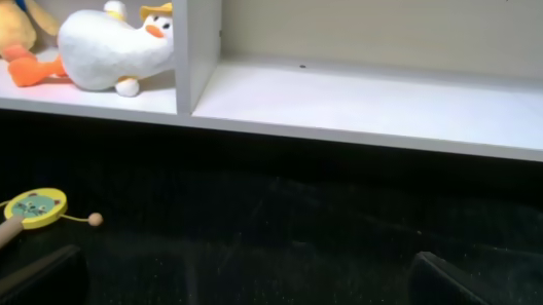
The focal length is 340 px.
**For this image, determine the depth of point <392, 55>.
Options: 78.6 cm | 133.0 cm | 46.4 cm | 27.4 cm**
46.4 cm

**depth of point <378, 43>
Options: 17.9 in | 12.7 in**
17.9 in

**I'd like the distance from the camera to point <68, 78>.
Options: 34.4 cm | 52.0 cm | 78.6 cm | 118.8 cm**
34.4 cm

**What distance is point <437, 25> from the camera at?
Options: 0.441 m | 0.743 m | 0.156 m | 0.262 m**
0.441 m

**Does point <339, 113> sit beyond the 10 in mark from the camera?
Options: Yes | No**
Yes

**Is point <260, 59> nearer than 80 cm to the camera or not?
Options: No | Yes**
Yes

